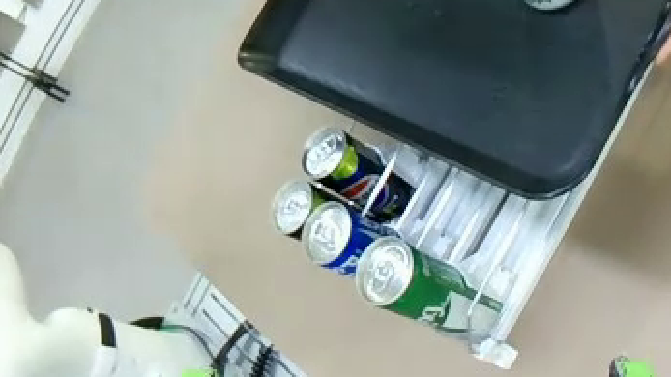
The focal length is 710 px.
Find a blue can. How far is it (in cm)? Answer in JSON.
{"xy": [337, 236], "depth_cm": 54.0}
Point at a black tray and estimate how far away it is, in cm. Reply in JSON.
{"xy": [410, 35], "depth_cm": 57.0}
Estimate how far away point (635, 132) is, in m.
0.588
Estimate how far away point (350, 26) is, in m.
0.621
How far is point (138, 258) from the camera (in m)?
2.624
